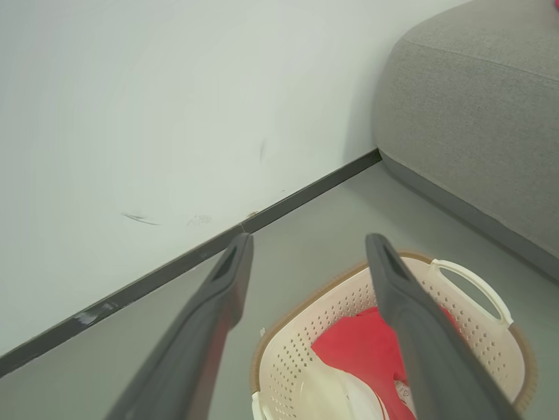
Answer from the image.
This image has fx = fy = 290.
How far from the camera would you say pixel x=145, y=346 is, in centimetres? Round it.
50cm

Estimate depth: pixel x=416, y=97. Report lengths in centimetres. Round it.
45cm

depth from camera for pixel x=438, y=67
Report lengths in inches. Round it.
16in

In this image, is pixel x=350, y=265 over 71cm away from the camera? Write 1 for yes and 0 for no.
0

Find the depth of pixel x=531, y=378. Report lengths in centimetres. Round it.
25cm

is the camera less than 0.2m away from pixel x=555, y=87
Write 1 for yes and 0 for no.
0

